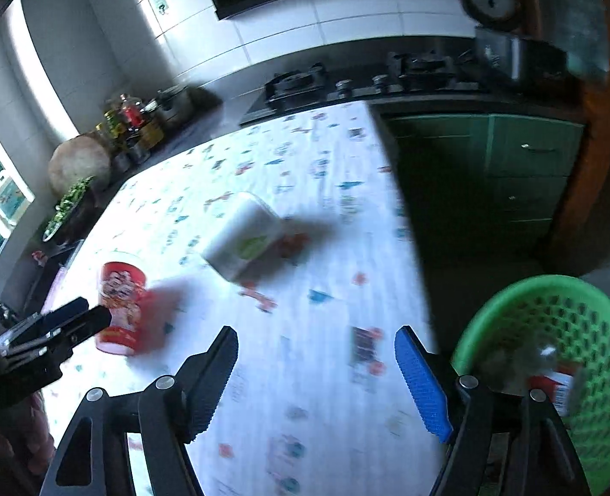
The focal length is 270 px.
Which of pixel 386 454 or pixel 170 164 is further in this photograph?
pixel 170 164

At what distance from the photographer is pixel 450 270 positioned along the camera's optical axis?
3.287ft

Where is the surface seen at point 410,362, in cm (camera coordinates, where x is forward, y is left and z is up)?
(9.4, -4.3, -4.6)

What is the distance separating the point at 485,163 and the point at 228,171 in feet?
2.309

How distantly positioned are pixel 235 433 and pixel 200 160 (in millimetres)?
580

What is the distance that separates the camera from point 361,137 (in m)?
0.432

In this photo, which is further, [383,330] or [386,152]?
[386,152]

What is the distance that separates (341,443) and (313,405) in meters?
0.040

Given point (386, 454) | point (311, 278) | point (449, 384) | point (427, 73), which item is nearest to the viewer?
point (449, 384)

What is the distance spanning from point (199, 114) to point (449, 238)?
118.3cm

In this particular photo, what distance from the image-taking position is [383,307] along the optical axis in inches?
8.82

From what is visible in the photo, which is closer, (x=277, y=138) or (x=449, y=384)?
(x=449, y=384)

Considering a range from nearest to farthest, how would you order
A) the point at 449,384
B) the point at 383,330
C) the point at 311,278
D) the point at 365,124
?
the point at 449,384
the point at 383,330
the point at 311,278
the point at 365,124

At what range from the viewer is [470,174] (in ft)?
2.179

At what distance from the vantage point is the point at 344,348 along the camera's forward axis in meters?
0.210

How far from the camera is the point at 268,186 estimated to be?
15.95 inches

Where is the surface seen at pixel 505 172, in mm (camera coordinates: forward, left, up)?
(626, -619, 245)

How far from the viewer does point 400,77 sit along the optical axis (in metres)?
0.668

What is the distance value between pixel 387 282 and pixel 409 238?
61 millimetres

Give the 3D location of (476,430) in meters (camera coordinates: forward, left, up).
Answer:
(0.046, -0.045, -0.048)

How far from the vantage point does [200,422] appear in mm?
66

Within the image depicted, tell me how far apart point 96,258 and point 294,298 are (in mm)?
521

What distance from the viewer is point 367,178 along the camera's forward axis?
350 mm
